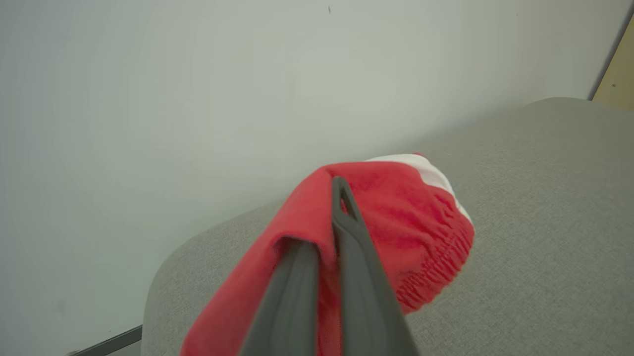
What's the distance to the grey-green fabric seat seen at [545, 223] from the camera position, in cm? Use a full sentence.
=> The camera is separated from the grey-green fabric seat seen at [545, 223] by 22.0 centimetres.
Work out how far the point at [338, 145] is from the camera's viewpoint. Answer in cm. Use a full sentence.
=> The estimated depth of the point at [338, 145] from the camera is 48.8 centimetres.
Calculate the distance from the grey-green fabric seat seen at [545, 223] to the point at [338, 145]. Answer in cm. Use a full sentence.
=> The direct distance between the grey-green fabric seat seen at [545, 223] and the point at [338, 145] works out to 33.4 centimetres.
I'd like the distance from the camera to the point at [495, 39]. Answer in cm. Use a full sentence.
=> The distance between the lens and the point at [495, 39] is 46.7 centimetres.
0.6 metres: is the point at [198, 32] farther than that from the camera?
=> no
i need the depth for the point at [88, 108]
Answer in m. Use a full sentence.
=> The estimated depth of the point at [88, 108] from the camera is 0.307 metres.
